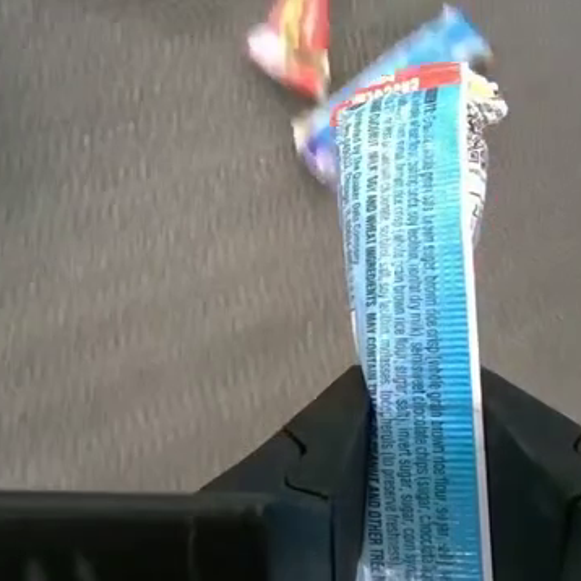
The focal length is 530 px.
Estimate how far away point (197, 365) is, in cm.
24.4
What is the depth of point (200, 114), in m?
0.261
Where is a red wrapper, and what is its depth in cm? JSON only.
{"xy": [289, 38], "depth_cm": 25.8}
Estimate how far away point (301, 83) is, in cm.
26.3
